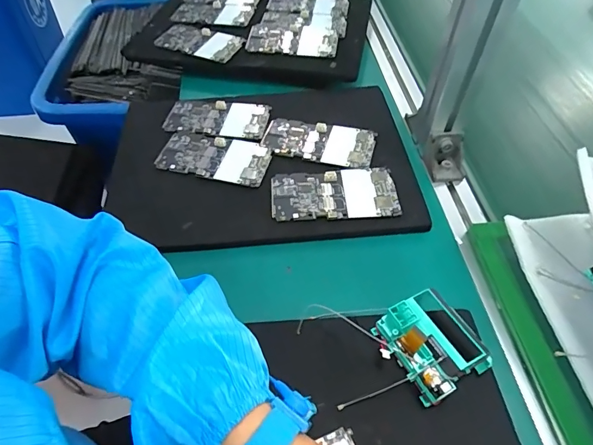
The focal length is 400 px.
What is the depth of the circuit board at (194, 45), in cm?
60.5
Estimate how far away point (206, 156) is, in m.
0.469
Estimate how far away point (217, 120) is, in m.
0.515
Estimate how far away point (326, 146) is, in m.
0.472
